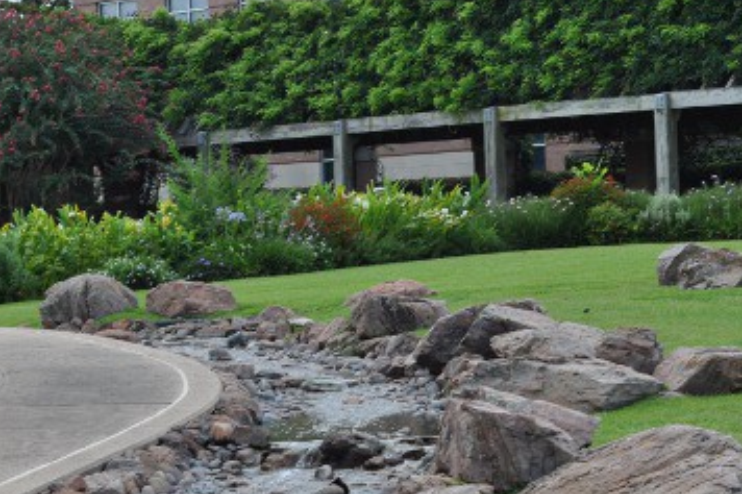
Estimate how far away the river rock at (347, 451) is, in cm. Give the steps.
Edges: (318, 448), (385, 448)
Actual size ≈ 37.6 cm
Size in the image = 385 - 318 = 67 px
Focal length ≈ 1760 px
Distance = focal length * actual size / size in the image = 1760 * 37.6 / 67 = 987.7 cm
